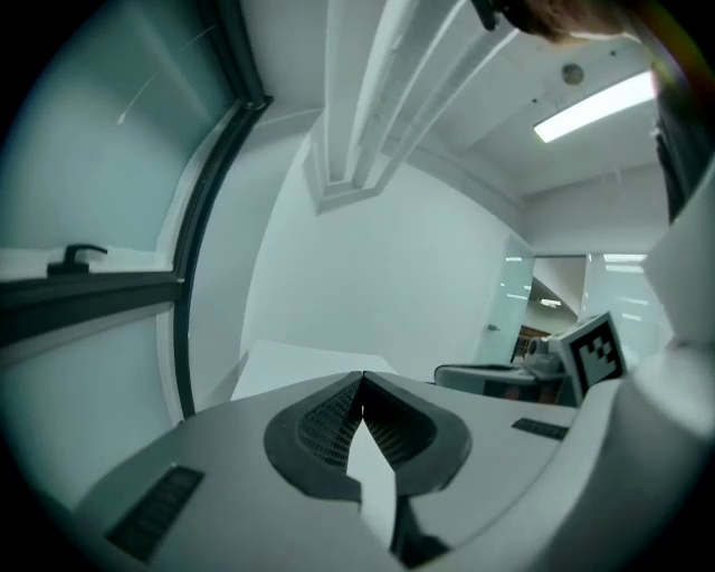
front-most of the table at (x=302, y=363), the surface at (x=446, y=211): the table at (x=302, y=363)
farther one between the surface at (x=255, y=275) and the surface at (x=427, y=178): the surface at (x=427, y=178)
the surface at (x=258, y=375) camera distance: 0.42m
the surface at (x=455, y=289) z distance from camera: 1.71m
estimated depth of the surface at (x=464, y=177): 1.72m
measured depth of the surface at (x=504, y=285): 1.86m
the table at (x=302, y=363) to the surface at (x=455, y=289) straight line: 1.73m
